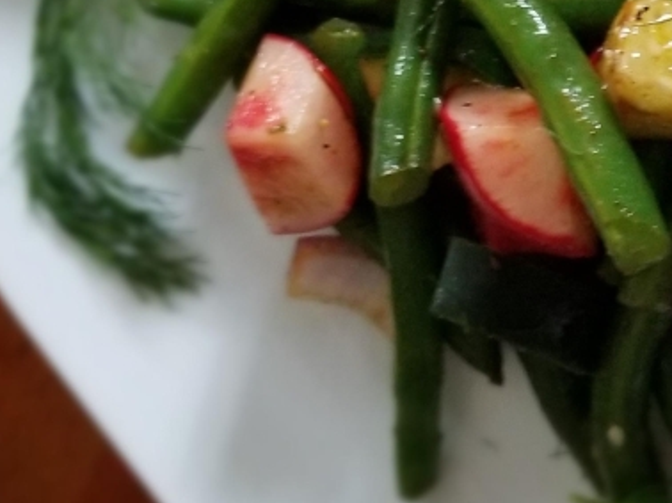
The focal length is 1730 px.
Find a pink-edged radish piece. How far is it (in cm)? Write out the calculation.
Location: (294, 139)
Edges: (274, 36), (312, 230)
Apparent size = sqrt((312 - 274)^2 + (230 - 36)^2) = 198 px
Physical size ≈ 2.6 cm
Depth = focal length * physical size / apparent size = 1730 * 2.6 / 198 = 22.7 cm
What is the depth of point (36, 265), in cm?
26.2
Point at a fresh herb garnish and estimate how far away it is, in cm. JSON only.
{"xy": [109, 25], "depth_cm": 26.3}
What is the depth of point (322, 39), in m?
0.236
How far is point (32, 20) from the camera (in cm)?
26.8
